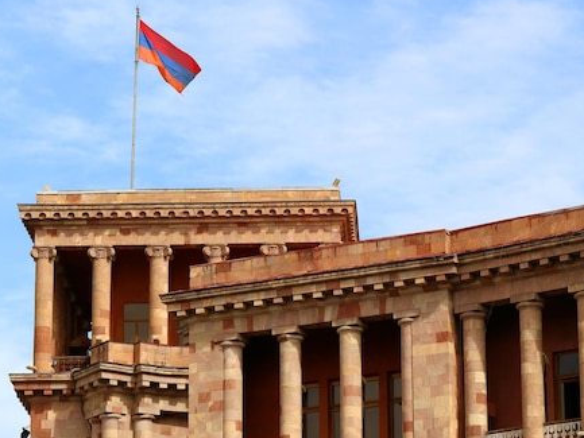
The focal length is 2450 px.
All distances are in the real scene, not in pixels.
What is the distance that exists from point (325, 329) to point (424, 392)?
5.14 m

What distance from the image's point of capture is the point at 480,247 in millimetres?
75421

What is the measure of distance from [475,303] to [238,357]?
8.61 m

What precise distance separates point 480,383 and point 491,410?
4.28 ft

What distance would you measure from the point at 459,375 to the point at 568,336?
3654 millimetres

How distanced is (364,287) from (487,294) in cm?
408

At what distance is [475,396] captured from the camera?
7441 cm

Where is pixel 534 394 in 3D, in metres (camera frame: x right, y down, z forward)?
(7.27, 5.25, 73.27)

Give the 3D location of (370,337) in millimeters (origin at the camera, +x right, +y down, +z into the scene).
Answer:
(2511, 3810, 78589)

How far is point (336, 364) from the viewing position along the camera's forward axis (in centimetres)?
7885

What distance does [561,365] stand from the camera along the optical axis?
244ft

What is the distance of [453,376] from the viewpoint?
74.8 meters

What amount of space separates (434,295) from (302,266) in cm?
552

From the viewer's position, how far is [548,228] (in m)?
74.3

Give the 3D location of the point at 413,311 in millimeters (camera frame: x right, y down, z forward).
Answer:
(3766, 2888, 75947)

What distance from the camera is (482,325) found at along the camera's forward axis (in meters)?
75.1

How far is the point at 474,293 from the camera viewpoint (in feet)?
247

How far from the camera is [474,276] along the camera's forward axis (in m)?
75.1
